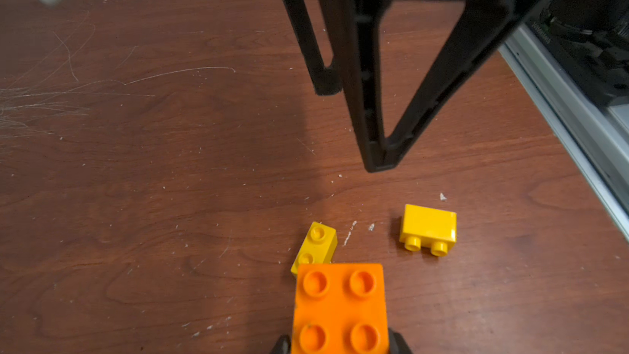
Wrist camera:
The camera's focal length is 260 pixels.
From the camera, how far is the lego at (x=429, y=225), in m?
0.15
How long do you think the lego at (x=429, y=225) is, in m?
0.03
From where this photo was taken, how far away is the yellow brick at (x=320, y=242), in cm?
15
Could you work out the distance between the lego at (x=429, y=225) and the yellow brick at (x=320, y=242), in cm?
7
